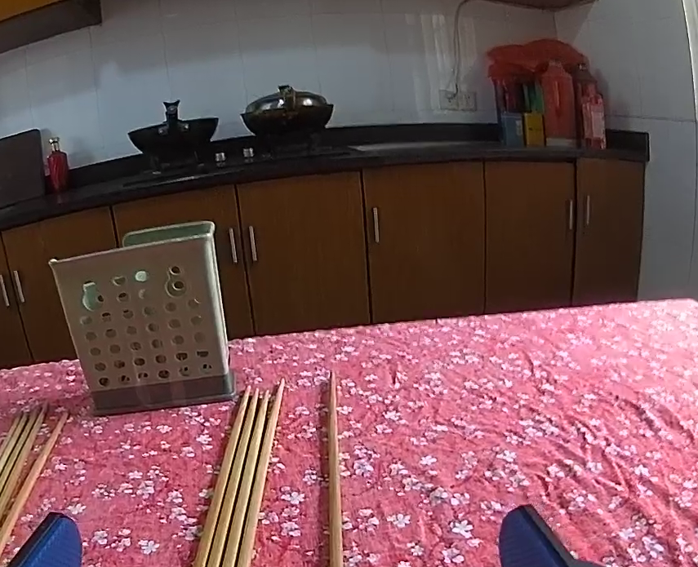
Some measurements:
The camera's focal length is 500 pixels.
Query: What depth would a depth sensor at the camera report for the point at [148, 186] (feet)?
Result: 5 feet
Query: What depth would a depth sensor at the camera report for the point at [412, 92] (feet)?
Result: 7 feet
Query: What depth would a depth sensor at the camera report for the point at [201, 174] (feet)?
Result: 5 feet
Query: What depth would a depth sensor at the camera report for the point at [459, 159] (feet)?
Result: 5 feet
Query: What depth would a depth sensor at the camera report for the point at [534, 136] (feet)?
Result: 6 feet
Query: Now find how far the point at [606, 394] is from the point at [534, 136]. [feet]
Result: 6 feet
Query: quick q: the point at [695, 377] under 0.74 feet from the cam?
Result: No
